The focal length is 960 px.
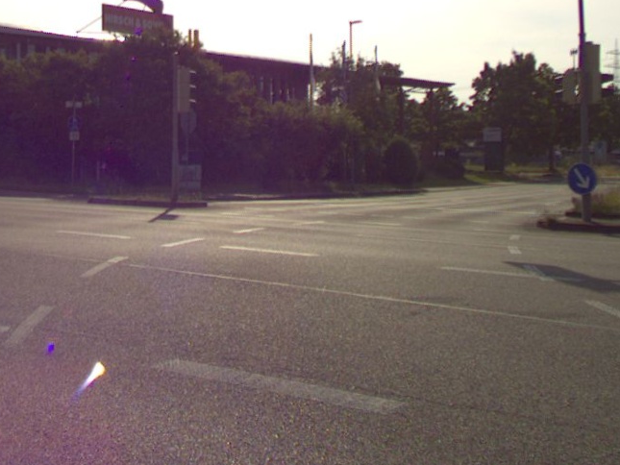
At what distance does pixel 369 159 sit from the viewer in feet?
182

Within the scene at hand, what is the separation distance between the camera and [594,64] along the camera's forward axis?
65.0ft

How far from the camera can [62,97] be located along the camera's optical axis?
119ft

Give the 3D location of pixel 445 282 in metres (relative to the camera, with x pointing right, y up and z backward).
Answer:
(1.23, -0.45, -9.73)

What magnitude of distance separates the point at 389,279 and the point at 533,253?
4.33 meters

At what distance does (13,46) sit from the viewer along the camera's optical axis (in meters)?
52.7

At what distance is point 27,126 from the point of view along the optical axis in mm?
35058

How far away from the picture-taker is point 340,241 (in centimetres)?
1440

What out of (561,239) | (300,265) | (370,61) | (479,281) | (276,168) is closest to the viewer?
(479,281)

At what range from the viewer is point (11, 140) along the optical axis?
1391 inches

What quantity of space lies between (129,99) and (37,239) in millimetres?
23910

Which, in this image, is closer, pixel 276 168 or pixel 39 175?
pixel 39 175

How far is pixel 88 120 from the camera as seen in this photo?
39.0 metres

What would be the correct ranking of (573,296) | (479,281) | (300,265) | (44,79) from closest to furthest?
(573,296)
(479,281)
(300,265)
(44,79)

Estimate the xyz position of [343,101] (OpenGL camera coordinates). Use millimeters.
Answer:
(1837, 7275, -55821)

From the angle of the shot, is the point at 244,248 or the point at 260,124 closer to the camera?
the point at 244,248

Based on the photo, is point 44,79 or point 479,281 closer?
point 479,281

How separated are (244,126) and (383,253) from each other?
27531 millimetres

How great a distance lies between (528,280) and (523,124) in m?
76.3

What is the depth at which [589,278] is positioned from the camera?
425 inches

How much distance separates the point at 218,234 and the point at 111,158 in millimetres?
25467

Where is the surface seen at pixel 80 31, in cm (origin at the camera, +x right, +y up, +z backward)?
(-1206, 1031, -4929)

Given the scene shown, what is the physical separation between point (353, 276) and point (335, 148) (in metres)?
36.5
